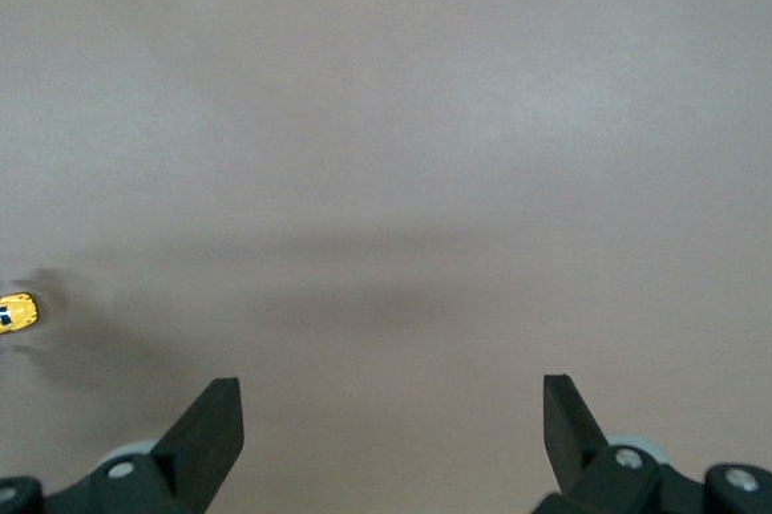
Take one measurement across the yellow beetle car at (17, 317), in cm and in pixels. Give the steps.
True size ≈ 4.4 cm
Opposite edges: (13, 295), (20, 329)
Size in pixels = √((20 - 13)² + (329 - 295)²) = 35 px
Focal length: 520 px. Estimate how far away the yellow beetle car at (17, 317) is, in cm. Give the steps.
Distance from the camera = focal length · true size / size in pixels = 520 · 4.4 / 35 = 65.4 cm
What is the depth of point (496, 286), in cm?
63.1
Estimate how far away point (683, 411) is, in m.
0.622
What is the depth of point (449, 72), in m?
0.612
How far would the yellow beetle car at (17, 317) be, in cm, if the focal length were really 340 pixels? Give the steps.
Distance from the camera = focal length · true size / size in pixels = 340 · 4.4 / 35 = 42.7 cm
